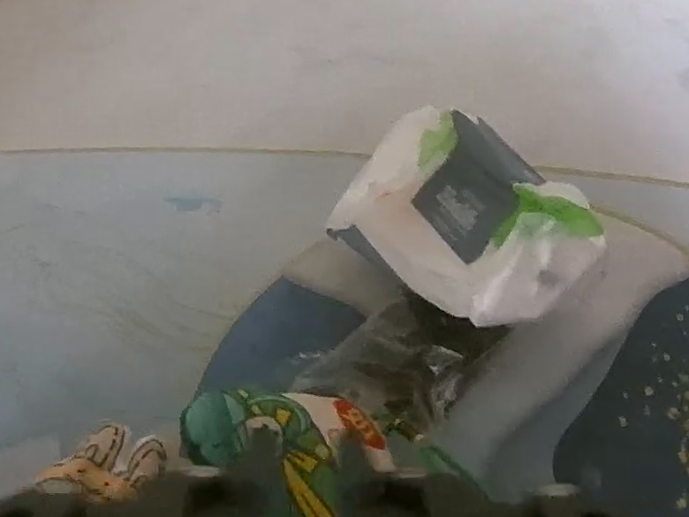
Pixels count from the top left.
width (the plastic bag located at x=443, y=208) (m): 0.061
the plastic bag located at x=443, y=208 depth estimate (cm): 24.5
